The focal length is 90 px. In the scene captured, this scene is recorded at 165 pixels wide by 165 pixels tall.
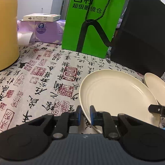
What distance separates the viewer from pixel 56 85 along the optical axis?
210 millimetres

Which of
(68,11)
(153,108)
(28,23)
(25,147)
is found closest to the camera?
(25,147)

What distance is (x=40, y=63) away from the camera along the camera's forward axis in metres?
0.253

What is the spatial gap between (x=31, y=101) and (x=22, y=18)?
3.021 meters

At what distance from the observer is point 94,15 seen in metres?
0.251

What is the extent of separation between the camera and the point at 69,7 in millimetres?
240

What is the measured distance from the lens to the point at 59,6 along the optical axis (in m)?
2.164

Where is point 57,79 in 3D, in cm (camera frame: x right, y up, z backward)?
(-6.1, 0.8, -22.4)

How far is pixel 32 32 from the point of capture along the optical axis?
311 mm

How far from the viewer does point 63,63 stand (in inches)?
10.74

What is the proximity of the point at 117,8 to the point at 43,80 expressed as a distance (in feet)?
1.013

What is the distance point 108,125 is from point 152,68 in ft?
1.248

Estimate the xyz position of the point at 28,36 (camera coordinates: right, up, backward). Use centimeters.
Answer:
(-21.3, 17.9, -29.5)

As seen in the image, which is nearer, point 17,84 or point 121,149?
point 121,149

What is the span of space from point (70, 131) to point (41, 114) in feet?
0.202

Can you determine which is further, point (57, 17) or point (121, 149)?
point (57, 17)

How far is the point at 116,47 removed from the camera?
1.048 feet

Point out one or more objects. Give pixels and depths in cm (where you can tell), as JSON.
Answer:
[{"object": "table", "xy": [35, 81], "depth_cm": 20.4}, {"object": "yellow container", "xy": [0, 34]}]
